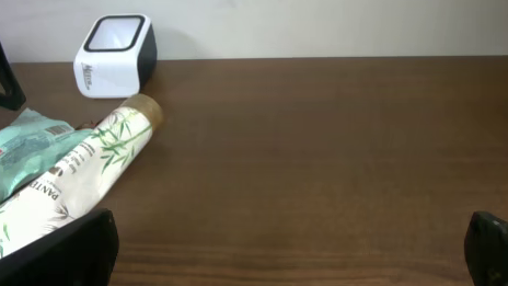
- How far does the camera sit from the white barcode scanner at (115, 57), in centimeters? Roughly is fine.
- Estimated at 49 centimeters.
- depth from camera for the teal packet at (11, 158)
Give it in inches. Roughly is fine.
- It's about 12 inches away.
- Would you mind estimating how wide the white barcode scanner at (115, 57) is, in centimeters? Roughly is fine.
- It's about 11 centimeters across.
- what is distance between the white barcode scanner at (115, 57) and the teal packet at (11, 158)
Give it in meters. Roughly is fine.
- Roughly 0.22 meters in a straight line.
